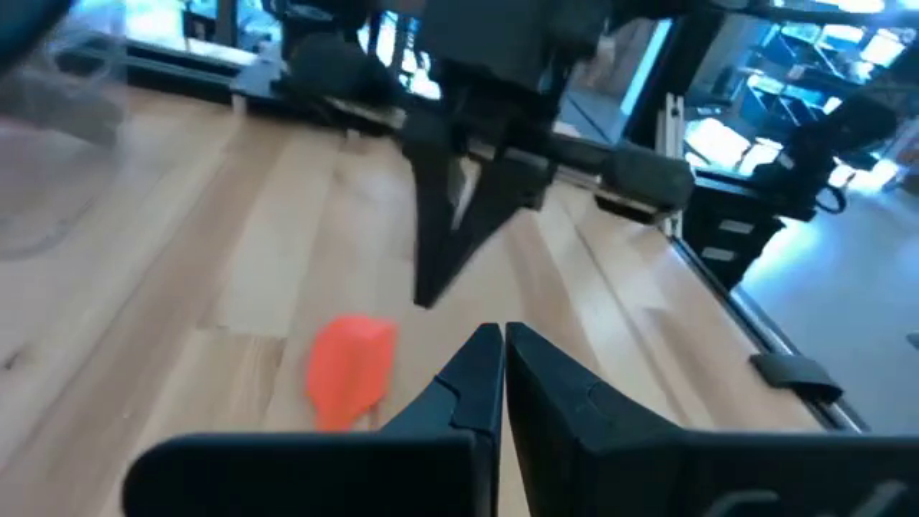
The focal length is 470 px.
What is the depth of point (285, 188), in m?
0.349
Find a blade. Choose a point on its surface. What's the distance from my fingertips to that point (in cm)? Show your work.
Where the fingertips would meet: pixel (505, 344), depth ≈ 11.0 cm
Blade: pixel (352, 371), depth ≈ 22.6 cm
Forward = object depth − fingertip depth = 22.6 − 11.0 = 11.6 cm
Right of the fingertips ≈ -6.4 cm
Down from the fingertips ≈ 3.4 cm
Distance = √(forward² + right² + down²) = √(11.6² + (-6.4)² + 3.4²) = 13.7 cm
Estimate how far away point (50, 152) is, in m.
0.309
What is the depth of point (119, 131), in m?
0.322
